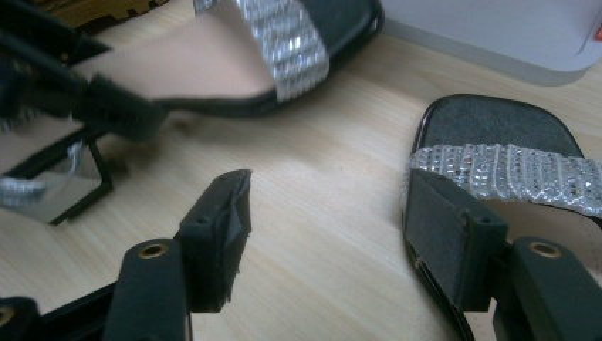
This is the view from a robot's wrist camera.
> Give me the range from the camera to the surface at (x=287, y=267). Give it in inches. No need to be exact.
About 7in.
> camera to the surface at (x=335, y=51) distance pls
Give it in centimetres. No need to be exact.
It's roughly 16cm from the lens.
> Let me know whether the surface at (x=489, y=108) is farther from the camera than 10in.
no
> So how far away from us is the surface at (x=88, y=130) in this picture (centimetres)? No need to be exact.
That's 15cm.
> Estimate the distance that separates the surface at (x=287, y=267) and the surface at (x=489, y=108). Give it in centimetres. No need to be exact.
13cm or so.
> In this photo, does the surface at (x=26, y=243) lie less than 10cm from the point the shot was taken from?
no
